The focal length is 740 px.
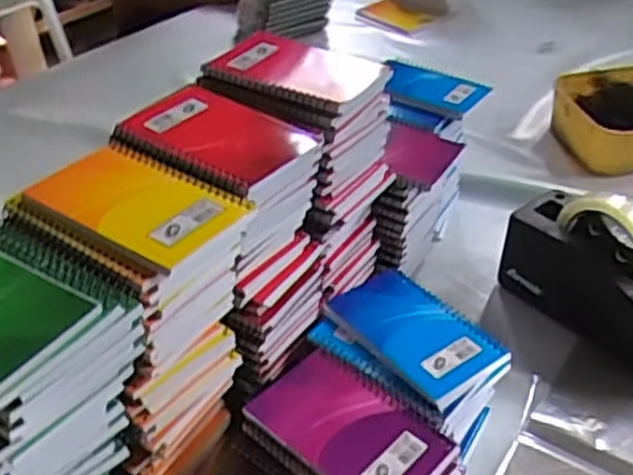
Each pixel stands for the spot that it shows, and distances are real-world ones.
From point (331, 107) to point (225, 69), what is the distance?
10.9cm

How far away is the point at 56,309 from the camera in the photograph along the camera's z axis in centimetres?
38.5

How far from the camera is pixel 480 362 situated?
0.57 metres

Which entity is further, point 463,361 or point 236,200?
point 463,361

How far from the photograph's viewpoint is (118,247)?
435mm

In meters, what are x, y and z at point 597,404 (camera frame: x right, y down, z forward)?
(0.254, 0.151, 0.677)

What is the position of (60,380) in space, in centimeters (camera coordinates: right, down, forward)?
(-12.8, 7.1, 37.0)

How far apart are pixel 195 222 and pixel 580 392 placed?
0.42 meters

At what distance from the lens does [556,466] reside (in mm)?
610

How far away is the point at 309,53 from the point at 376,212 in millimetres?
162

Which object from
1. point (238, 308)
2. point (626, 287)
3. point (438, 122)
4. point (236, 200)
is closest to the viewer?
point (236, 200)

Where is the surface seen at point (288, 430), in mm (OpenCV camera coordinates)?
(-20, 137, 527)

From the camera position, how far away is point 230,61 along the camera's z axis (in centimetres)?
62.8

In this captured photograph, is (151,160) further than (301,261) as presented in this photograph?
No

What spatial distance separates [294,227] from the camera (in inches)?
23.05

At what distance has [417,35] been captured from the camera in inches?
54.50

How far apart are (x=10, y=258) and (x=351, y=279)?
38.7 cm

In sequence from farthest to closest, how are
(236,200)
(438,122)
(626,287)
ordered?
(438,122)
(626,287)
(236,200)

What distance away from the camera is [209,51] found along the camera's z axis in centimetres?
143.1

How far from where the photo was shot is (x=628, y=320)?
0.69 meters

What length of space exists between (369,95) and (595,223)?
273mm

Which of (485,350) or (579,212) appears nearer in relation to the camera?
(485,350)

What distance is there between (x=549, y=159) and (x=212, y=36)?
0.72 metres
